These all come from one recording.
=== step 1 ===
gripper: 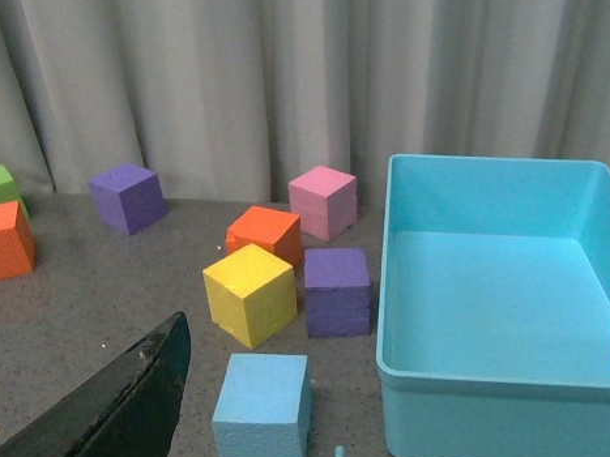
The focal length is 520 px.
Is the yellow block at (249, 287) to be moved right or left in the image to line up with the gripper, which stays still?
right
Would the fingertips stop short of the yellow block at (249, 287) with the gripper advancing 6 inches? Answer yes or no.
yes
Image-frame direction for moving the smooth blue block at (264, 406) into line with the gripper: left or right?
right
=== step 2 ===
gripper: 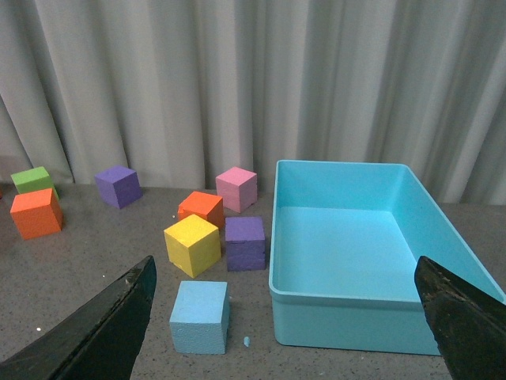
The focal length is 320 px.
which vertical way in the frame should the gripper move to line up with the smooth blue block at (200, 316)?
down
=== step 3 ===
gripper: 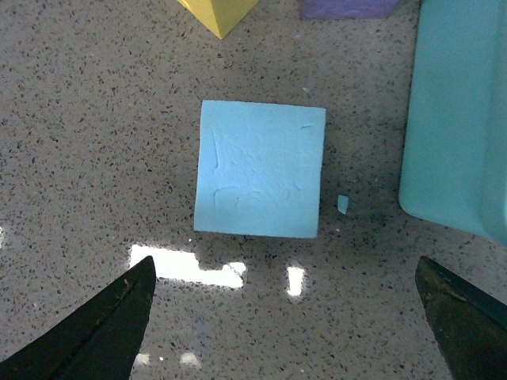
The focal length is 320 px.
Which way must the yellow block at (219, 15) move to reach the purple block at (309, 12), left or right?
right
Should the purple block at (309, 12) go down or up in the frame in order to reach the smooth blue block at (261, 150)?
down
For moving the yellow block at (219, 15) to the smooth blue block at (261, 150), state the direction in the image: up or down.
down
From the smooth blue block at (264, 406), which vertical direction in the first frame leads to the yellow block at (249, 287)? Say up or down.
up
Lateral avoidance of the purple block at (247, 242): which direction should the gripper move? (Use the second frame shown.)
right
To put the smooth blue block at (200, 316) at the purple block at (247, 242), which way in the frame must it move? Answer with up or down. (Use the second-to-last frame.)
up
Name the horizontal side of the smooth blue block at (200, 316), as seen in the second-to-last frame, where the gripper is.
right
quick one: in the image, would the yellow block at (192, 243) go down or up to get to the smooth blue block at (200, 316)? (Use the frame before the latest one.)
down
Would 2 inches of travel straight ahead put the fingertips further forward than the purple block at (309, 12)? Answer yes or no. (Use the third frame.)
no
